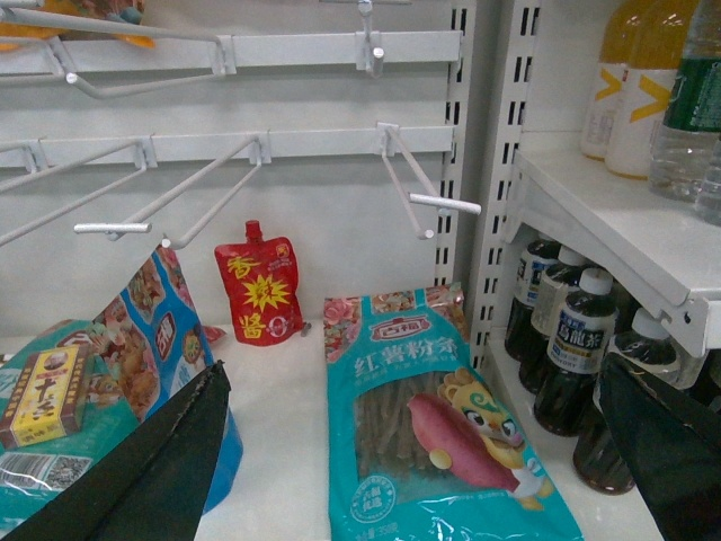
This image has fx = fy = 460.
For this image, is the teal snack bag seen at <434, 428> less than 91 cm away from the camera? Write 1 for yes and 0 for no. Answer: 1
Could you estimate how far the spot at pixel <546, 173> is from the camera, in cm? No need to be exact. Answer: 48 cm.
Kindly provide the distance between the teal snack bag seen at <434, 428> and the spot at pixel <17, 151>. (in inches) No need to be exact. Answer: 21 in.
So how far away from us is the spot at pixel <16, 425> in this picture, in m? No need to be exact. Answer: 0.40 m.
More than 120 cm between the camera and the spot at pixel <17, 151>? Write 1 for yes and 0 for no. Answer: 0
